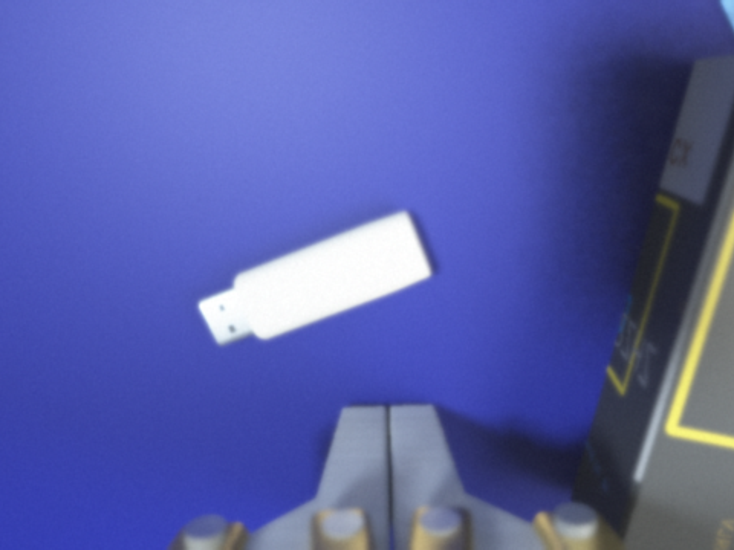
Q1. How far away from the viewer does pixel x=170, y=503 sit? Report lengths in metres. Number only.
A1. 0.125

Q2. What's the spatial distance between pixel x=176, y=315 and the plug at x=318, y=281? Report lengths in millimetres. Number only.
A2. 27

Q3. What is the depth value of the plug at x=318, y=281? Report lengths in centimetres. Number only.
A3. 10.5

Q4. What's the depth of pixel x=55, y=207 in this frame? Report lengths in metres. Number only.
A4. 0.113

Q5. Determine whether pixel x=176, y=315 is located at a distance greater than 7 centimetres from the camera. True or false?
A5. true

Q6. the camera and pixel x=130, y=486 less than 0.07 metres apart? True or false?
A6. false

